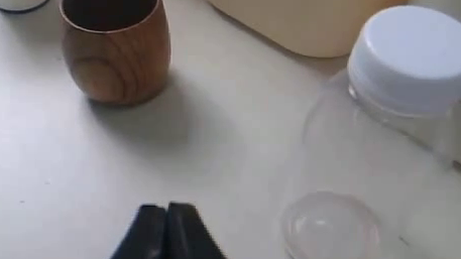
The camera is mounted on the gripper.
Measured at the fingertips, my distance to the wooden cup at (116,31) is 0.196 meters.
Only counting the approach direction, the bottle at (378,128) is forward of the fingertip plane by 0.072 meters.
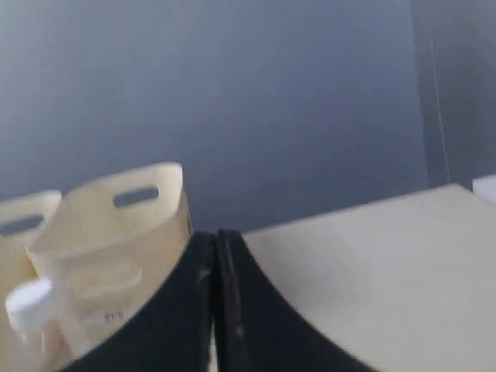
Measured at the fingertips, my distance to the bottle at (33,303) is 0.281 meters.
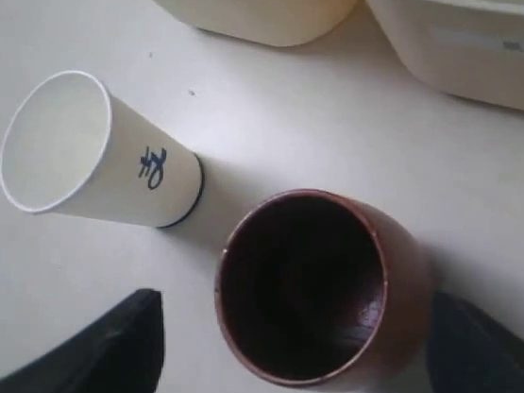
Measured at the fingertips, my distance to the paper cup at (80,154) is 0.207 meters.
